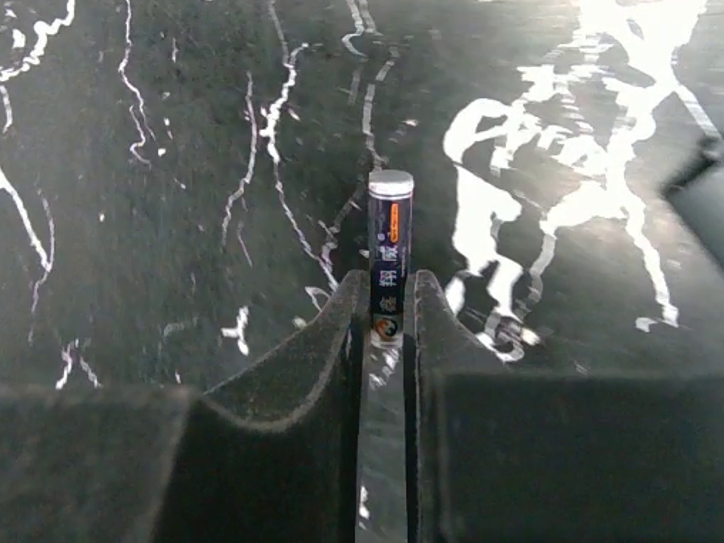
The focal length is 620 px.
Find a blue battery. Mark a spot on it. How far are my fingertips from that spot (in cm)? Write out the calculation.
Where the fingertips would meet: at (388, 286), depth ~ 14.9 cm
Blue battery: at (392, 184), depth ~ 13.1 cm
Forward = object depth - fingertip depth = 13.1 - 14.9 = -1.8 cm
Right of the fingertips ~ 0.2 cm
Down from the fingertips ~ -2.4 cm
Straight-line distance = sqrt(forward**2 + right**2 + down**2) = sqrt((-1.8)**2 + 0.2**2 + (-2.4)**2) = 3.0 cm
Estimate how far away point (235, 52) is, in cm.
17.0
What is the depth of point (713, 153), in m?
0.17
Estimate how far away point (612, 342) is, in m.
0.19
